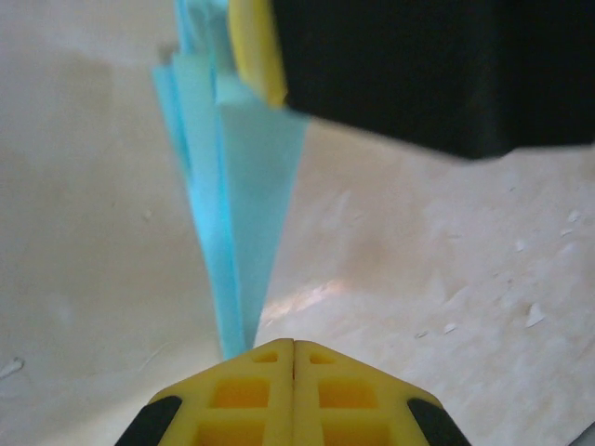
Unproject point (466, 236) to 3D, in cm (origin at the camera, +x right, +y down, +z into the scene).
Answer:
(7.4, 0.4, 15.5)

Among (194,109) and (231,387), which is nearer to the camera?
(231,387)

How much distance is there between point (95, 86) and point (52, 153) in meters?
0.019

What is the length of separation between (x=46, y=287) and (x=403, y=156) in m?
0.117

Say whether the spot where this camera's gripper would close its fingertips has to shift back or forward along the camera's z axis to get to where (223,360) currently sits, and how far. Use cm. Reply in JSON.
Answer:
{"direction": "forward", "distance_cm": 1.8}

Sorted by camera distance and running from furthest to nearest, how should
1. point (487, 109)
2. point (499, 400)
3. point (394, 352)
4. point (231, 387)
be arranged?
point (499, 400) > point (394, 352) > point (231, 387) > point (487, 109)

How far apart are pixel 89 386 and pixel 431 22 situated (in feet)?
0.358

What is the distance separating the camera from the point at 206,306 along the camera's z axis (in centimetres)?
10.7

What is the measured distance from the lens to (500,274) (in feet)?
0.555

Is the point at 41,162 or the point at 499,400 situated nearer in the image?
the point at 41,162

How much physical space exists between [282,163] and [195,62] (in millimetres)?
35

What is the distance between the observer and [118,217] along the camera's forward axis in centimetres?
9.4

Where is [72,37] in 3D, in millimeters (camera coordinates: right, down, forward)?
(-51, -44, 84)

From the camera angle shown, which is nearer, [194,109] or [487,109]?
[487,109]

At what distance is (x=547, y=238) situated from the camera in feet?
0.601

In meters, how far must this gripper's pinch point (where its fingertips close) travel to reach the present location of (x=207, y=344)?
0.030

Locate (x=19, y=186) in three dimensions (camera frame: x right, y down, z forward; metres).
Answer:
(-0.063, -0.009, 0.083)

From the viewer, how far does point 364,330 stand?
0.445ft

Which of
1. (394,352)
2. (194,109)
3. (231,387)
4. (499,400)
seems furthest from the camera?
(499,400)

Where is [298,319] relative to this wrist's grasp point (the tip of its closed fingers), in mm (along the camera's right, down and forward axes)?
(2, -3, 28)

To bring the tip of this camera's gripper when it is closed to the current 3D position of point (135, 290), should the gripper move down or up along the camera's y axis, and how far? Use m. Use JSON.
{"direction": "up", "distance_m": 0.017}

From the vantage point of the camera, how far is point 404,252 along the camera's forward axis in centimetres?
14.0

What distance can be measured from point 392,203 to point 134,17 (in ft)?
0.322

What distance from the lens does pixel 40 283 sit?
0.087 metres

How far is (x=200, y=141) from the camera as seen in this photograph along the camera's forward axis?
100 millimetres

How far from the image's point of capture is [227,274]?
107mm
